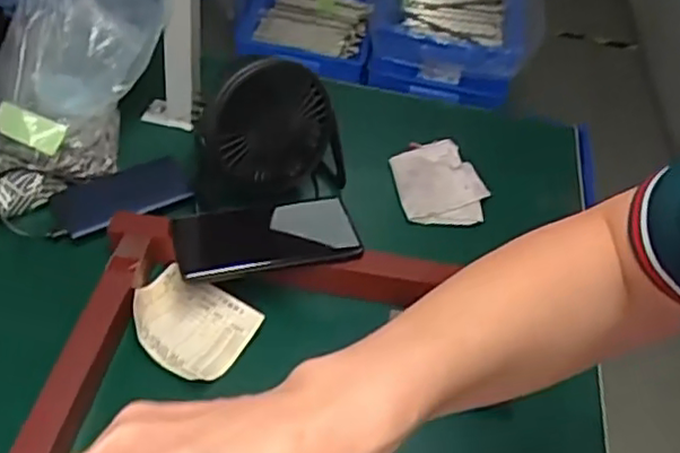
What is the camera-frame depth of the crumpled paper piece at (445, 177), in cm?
72.9
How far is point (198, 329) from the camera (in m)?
0.576
